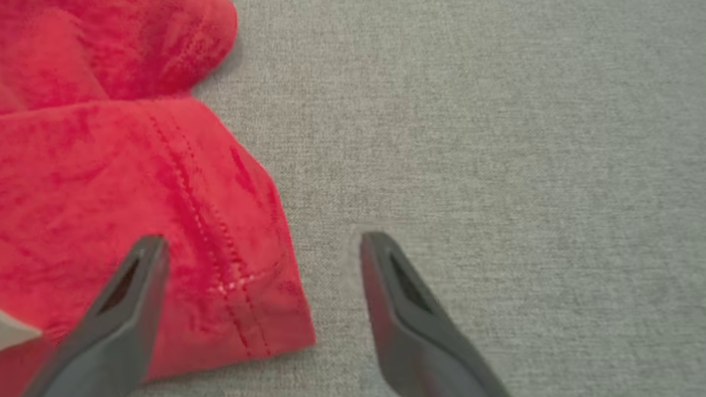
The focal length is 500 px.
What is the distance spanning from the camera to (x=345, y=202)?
17.2 cm

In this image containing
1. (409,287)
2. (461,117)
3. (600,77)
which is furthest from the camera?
(600,77)

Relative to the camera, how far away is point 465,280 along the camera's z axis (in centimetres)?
16.2

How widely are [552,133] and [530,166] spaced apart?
0.066ft

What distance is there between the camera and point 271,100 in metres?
0.20

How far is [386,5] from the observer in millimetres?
242

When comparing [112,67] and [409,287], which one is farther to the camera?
[112,67]

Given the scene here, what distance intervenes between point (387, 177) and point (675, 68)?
0.14 metres

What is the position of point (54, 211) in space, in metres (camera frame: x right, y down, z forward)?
(-0.068, 0.003, 0.103)

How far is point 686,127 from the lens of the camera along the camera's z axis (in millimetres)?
213

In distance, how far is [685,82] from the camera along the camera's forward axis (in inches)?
9.04

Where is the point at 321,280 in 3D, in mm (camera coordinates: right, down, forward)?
(-9, 25, 155)

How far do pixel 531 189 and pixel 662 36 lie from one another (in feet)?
0.39

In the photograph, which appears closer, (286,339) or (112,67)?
(286,339)

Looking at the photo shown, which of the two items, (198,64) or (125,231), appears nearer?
(125,231)

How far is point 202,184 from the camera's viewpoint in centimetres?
11.3

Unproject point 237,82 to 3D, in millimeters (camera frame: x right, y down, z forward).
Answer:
(-46, -47, 199)

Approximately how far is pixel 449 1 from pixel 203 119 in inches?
6.51

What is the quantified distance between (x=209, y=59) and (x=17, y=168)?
0.11 metres

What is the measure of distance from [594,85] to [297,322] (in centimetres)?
16.4

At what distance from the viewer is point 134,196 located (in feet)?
0.36

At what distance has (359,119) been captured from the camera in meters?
0.20

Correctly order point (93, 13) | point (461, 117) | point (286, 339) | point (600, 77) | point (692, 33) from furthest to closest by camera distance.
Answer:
point (692, 33) → point (600, 77) → point (461, 117) → point (93, 13) → point (286, 339)
